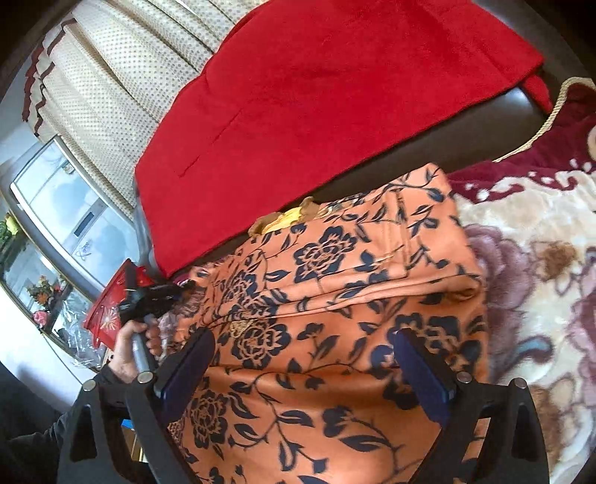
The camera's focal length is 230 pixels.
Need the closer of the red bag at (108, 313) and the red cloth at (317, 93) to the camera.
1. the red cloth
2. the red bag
1
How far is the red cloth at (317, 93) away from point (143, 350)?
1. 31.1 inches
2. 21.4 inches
2
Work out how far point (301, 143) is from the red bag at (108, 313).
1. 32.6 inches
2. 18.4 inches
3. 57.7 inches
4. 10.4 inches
1
